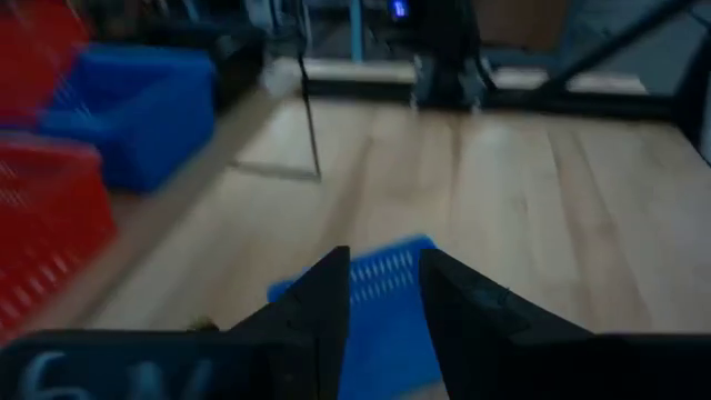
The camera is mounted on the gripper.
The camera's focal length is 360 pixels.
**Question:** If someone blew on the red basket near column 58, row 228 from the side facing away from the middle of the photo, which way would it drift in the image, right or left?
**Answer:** right

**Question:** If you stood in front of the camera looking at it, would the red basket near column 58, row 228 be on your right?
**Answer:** yes

